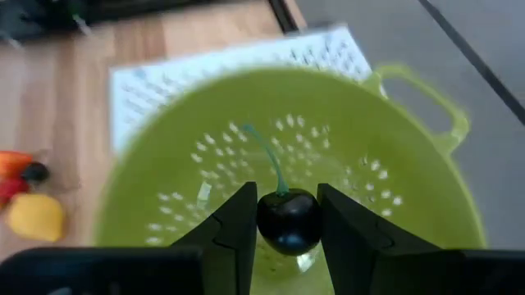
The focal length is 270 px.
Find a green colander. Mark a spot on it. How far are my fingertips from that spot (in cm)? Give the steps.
Where the fingertips would meet: pixel (288, 193), depth: about 10.9 cm
Green colander: pixel (349, 142), depth: about 15.0 cm
Forward = object depth - fingertip depth = 15.0 - 10.9 = 4.1 cm
Right of the fingertips: about 3.8 cm
Down from the fingertips: about -2.2 cm
Total distance = sqrt(forward^2 + right^2 + down^2) = sqrt(4.1^2 + 3.8^2 + (-2.2)^2) = 6.0 cm
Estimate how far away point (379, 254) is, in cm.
5.8
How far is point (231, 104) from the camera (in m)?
0.143
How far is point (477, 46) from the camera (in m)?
1.567
